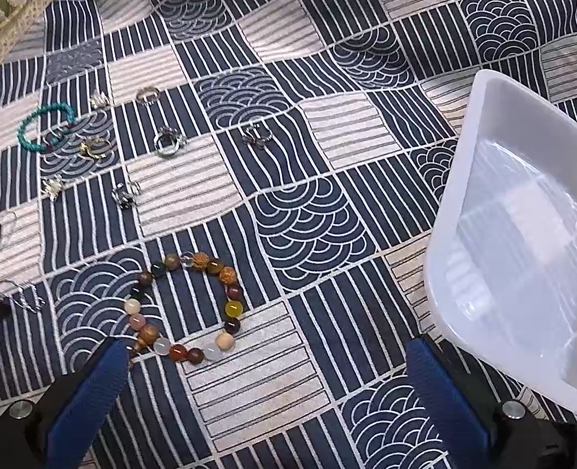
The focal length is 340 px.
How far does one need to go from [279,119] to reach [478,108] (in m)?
0.166

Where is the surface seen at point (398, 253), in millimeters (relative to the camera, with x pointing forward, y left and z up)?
(236, -79, -13)

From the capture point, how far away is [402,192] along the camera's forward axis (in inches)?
10.27

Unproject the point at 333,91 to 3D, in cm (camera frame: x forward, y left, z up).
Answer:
(29.3, -4.3, 13.0)

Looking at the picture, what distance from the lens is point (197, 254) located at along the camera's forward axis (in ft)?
0.676

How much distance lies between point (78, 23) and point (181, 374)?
40.8 cm

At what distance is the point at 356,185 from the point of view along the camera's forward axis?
0.842ft

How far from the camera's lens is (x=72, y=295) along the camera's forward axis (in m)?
0.189

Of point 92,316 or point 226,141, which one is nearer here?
point 92,316

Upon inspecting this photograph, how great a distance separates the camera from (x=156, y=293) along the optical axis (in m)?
0.199

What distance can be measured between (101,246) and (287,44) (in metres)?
0.272

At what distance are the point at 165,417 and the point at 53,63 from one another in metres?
0.379

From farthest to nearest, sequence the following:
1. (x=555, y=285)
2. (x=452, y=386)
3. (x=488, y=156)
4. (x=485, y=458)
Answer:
(x=488, y=156)
(x=555, y=285)
(x=452, y=386)
(x=485, y=458)

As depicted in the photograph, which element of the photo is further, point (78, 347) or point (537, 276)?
point (537, 276)

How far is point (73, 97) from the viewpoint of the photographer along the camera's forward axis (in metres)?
0.263

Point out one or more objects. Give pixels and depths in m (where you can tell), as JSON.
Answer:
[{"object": "white tray", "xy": [461, 181], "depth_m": 0.191}, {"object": "blue-green bead bracelet", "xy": [45, 126]}]

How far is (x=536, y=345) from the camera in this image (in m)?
0.212

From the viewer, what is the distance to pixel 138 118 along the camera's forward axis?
10.20 inches
